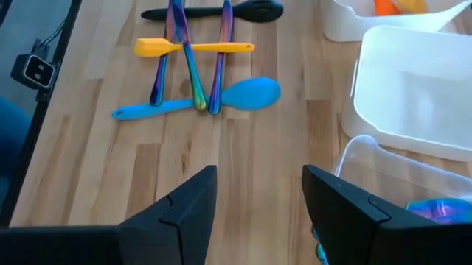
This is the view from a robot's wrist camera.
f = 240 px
Prompt: To touch the light blue spatula at (253,94) and then the yellow spatula at (151,47), should the gripper travel to the right or left?
Response: left

Prompt: If a person has spotted the light blue spatula at (253,94), is looking rightward in the picture the right advice for finding the yellow spatula at (151,47)?
Response: no

